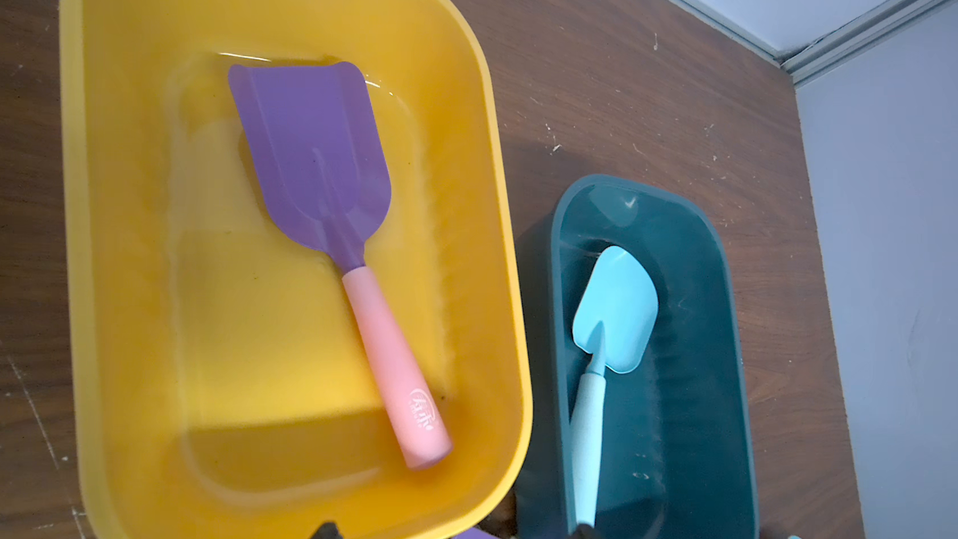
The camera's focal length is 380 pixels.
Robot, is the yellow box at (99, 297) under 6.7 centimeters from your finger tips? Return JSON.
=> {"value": false}
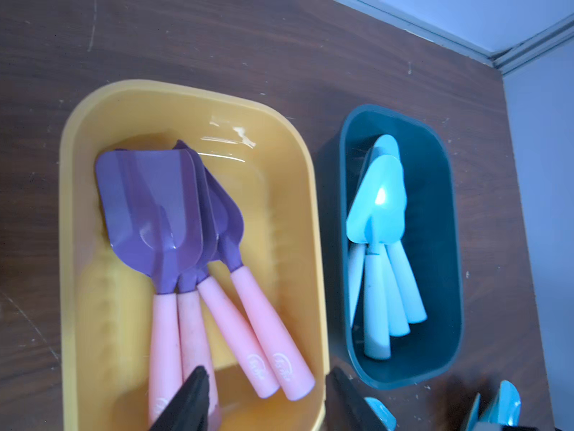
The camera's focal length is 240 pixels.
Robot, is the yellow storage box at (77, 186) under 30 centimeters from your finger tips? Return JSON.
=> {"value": true}
